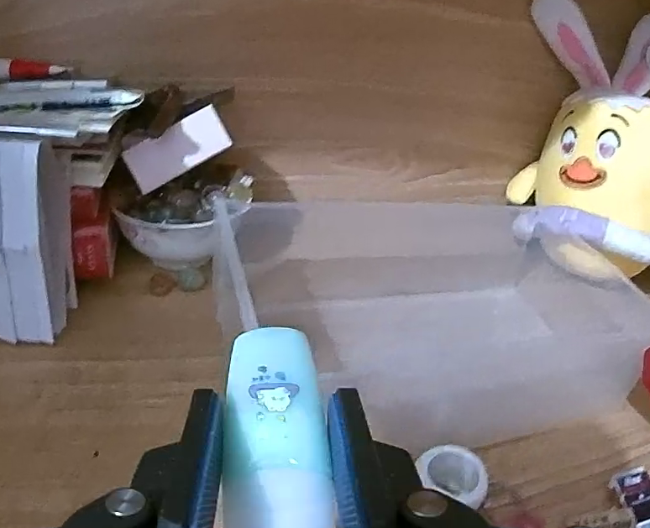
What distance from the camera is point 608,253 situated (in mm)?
393

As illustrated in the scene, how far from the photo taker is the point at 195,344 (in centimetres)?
31.6

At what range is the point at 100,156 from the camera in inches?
11.94

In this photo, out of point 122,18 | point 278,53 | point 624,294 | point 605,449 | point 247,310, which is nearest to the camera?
point 247,310

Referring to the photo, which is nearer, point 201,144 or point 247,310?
point 247,310

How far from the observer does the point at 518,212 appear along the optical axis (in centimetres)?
39.0

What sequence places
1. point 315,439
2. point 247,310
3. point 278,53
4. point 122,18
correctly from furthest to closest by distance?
point 278,53 > point 122,18 > point 247,310 > point 315,439

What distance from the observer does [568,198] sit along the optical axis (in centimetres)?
42.1

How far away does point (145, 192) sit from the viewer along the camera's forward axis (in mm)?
342

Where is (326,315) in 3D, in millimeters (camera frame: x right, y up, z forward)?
(1, -36, 361)

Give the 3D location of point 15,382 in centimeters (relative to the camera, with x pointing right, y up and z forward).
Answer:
(-18.0, -6.9, 25.8)

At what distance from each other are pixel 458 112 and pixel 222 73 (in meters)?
0.22

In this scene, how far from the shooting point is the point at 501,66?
0.46 m

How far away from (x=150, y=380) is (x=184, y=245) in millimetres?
104

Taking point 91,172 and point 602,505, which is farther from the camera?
point 91,172

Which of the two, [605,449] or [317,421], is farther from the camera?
[605,449]

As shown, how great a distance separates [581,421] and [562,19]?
1.175 feet

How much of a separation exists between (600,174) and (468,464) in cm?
29.4

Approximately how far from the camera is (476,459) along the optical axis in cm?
23.2

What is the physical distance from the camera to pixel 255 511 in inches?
3.78

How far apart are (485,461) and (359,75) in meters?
0.32

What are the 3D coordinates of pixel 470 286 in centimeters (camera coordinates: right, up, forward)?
(12.0, -1.8, 41.4)

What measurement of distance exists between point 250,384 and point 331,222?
23.1 cm
